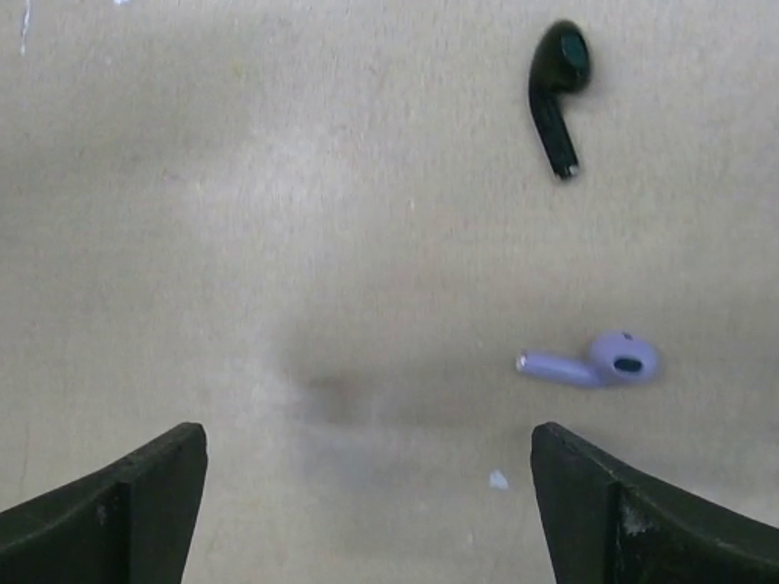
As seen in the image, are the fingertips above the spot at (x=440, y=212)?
no

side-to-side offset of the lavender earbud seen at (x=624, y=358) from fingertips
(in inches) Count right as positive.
+2.6

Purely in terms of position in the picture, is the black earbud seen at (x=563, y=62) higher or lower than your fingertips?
higher

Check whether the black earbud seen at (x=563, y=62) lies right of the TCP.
yes

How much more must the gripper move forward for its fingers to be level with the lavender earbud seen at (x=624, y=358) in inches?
0.7

